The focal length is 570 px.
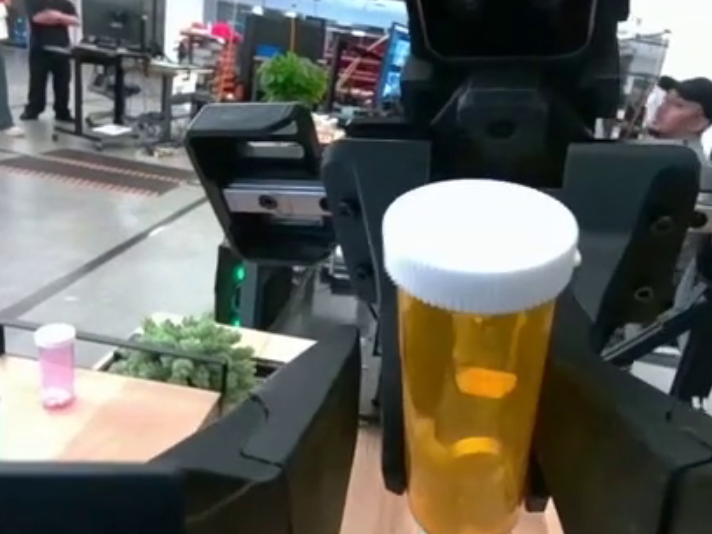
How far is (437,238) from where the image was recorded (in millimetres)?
77

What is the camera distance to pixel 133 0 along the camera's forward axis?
15.936 ft

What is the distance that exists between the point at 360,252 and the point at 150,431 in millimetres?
357

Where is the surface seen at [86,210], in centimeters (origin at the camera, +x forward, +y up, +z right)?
(382.3, 37.2, -175.3)

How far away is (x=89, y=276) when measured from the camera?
9.608 ft

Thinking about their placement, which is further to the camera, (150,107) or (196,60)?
(150,107)

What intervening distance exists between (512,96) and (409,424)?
0.087 metres

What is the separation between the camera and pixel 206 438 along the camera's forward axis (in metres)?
0.065

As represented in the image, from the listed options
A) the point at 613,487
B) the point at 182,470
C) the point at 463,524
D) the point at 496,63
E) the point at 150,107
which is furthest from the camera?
the point at 150,107

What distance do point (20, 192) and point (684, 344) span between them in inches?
168.46

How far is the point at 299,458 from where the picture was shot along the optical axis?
0.061 m

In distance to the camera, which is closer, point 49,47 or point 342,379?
point 342,379

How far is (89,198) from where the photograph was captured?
406.6 centimetres

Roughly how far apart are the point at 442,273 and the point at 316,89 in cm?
185.4

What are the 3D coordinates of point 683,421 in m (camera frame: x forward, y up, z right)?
(0.066, -0.019, 0.040)

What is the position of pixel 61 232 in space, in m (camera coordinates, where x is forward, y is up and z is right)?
(3.418, 0.200, -1.705)

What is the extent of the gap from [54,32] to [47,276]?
9.977ft

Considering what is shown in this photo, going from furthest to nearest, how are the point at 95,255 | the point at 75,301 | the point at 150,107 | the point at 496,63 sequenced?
the point at 150,107
the point at 95,255
the point at 75,301
the point at 496,63

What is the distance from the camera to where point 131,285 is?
290.3 centimetres

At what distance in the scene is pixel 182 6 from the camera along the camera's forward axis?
16.016 feet

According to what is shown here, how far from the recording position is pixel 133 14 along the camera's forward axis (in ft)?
16.028

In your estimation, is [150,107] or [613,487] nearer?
[613,487]
